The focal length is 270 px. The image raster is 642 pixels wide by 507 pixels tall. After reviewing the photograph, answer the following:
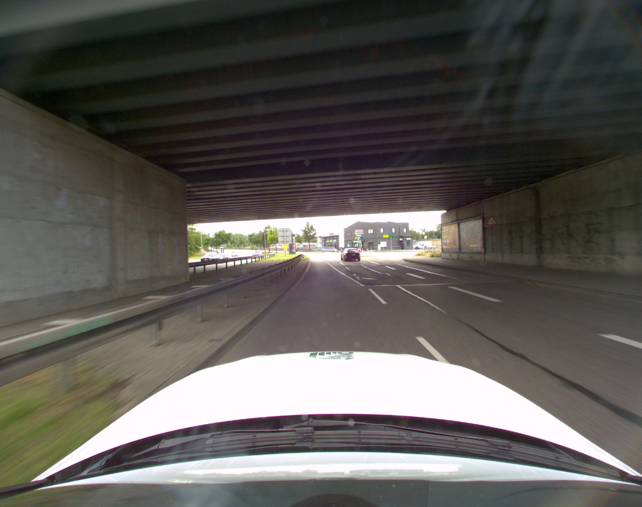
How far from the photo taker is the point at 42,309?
6288 mm

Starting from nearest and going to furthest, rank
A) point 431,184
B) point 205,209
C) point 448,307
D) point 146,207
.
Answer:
point 448,307, point 146,207, point 431,184, point 205,209

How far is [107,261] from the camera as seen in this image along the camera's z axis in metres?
8.11

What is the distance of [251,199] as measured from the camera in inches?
758

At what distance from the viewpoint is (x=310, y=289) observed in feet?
35.5

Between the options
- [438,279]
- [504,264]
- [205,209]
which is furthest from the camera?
[205,209]

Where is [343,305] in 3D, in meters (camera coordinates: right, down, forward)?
(0.62, 1.42, 7.44)

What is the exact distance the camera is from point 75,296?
23.2 feet

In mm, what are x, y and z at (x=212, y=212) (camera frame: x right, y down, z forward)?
(-9605, -3638, 24399)

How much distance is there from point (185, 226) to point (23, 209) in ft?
21.6

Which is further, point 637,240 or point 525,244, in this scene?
point 525,244

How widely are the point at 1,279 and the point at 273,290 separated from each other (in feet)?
20.4

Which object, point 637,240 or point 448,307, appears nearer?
point 448,307

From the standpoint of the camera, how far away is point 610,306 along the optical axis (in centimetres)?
657

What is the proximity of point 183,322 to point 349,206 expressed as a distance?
1951 centimetres

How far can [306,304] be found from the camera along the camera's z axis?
7.93 m

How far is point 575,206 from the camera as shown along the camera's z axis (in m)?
12.7

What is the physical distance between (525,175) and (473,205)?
7.30 metres

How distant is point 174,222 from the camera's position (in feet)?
37.9

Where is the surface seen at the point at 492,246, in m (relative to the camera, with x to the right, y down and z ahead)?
(12.59, -0.52, 19.52)

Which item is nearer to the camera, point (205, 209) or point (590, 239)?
point (590, 239)

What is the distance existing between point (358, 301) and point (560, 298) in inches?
231

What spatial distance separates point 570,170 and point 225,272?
20.1m
